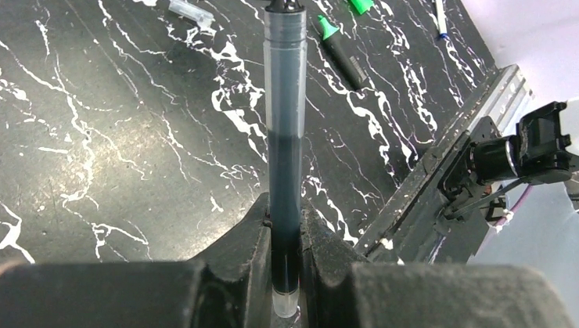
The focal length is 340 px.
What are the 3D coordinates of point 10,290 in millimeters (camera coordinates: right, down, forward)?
(-27, 12, 33)

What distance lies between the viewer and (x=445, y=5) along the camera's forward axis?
57.8 centimetres

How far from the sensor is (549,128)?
15.59 inches

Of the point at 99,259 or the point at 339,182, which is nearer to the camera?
the point at 99,259

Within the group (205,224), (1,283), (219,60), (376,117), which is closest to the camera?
(1,283)

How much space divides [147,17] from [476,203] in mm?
461

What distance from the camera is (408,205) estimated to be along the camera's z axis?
1.417ft

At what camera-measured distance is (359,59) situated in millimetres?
432

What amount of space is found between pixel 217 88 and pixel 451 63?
41.9cm

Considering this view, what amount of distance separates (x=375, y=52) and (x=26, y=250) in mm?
426

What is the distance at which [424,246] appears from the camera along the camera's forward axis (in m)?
0.430

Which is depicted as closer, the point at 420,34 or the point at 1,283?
the point at 1,283

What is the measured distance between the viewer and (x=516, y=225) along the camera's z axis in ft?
1.820

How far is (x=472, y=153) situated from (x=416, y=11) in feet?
0.782

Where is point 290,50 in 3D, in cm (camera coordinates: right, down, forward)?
(0.0, -2.6, 7.7)

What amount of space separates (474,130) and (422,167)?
151 mm

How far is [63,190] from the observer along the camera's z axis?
9.44 inches

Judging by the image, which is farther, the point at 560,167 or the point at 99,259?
the point at 560,167

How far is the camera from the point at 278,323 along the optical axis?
306 mm

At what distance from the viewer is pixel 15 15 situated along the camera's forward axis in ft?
0.802

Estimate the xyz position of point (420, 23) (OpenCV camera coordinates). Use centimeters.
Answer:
(20.6, -22.2, 52.5)

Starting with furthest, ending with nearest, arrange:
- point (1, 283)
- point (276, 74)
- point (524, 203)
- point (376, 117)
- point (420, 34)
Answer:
point (524, 203) > point (420, 34) > point (376, 117) > point (276, 74) > point (1, 283)

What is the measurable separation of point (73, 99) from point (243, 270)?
0.250m
